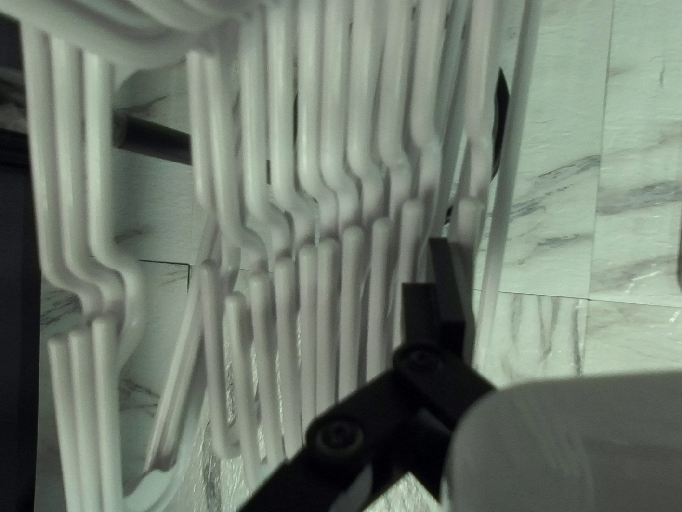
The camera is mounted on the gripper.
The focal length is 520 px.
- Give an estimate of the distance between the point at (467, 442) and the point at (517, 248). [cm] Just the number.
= 29.2
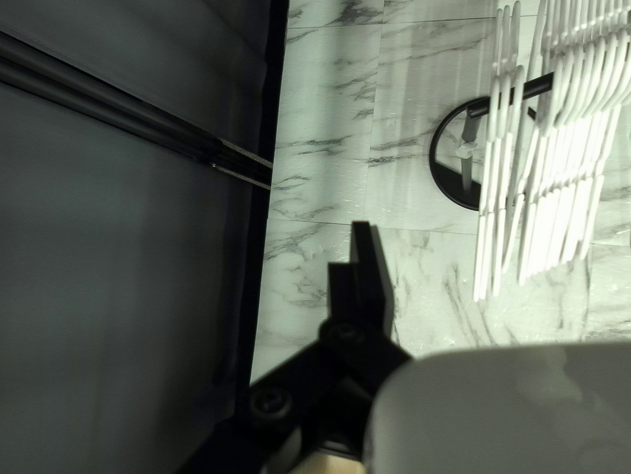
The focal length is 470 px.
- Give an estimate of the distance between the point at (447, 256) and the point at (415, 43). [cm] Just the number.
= 31.8
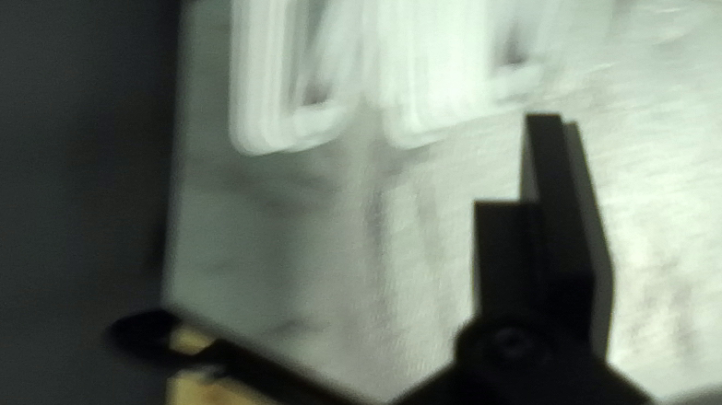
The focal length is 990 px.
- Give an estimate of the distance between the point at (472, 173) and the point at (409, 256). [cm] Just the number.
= 7.3
